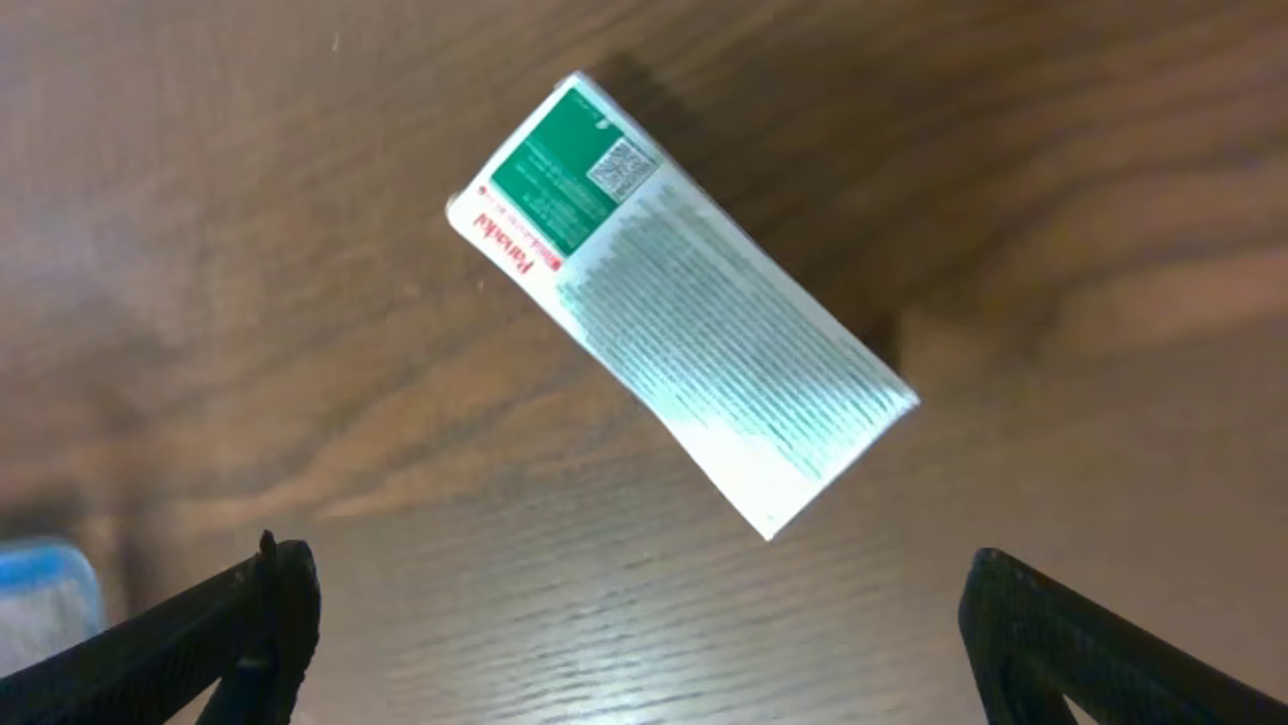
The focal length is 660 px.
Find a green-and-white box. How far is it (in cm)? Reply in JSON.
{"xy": [771, 393], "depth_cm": 15.3}
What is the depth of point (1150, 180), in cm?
16.4
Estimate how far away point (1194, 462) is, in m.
0.160
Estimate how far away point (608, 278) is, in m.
0.163
